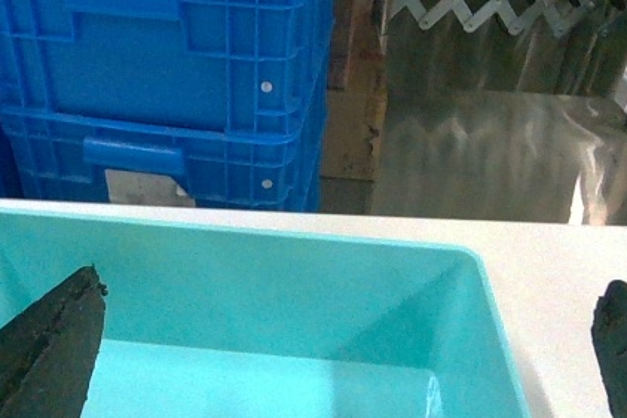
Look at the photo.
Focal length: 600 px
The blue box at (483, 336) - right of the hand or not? Yes
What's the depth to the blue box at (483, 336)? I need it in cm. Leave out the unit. 31.1
